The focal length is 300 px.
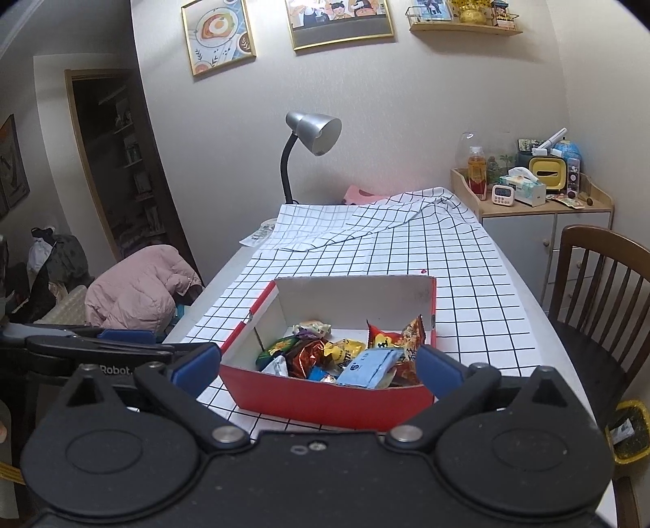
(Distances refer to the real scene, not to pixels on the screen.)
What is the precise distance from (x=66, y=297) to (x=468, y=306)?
7.048 ft

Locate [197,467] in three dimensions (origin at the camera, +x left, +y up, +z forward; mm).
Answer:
(23, -36, 45)

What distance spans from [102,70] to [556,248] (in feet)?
10.450

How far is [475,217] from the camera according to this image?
2.738 feet

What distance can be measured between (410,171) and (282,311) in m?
0.845

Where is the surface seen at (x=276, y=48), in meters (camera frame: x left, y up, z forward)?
(0.169, 0.886, 0.929)

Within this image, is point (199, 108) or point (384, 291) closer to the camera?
point (384, 291)

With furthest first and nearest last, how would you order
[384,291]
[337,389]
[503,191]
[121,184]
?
[121,184] → [503,191] → [384,291] → [337,389]

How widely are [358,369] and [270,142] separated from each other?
1043 millimetres

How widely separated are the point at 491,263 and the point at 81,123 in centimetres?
356.6

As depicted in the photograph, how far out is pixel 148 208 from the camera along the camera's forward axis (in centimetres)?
303.6

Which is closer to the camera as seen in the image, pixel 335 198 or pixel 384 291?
pixel 384 291

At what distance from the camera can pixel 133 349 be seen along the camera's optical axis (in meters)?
0.145

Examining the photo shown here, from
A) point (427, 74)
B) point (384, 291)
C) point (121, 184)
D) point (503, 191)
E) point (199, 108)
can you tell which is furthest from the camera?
point (121, 184)

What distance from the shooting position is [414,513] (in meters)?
0.036

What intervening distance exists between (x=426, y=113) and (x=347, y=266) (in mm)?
719

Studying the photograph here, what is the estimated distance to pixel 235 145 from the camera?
115.6 centimetres

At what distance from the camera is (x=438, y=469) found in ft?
0.148

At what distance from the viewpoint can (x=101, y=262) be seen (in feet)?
6.013

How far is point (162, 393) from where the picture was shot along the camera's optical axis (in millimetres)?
68

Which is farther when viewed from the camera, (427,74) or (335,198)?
(335,198)

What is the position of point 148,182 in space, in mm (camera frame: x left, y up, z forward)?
(1857, 1017, 2802)

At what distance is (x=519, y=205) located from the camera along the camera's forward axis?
0.822m
